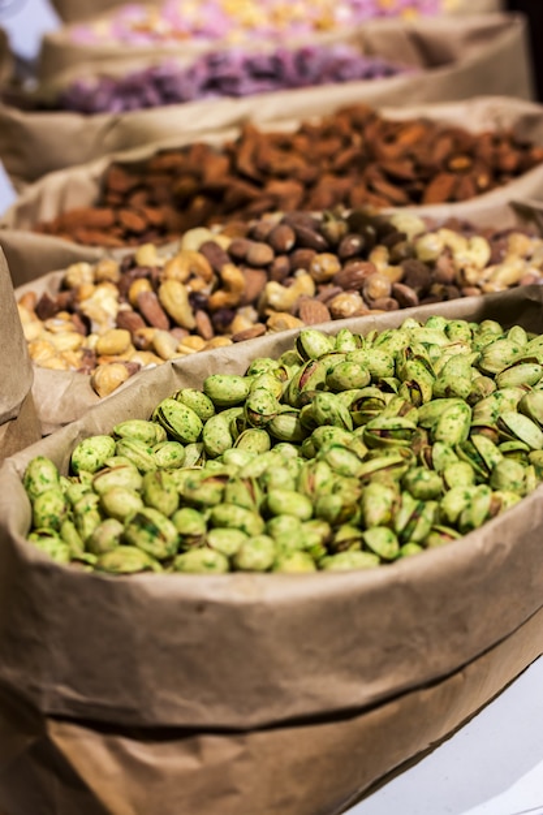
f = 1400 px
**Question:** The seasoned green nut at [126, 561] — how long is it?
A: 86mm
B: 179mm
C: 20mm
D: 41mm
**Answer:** C

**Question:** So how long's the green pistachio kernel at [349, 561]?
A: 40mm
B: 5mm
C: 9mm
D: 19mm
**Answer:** D

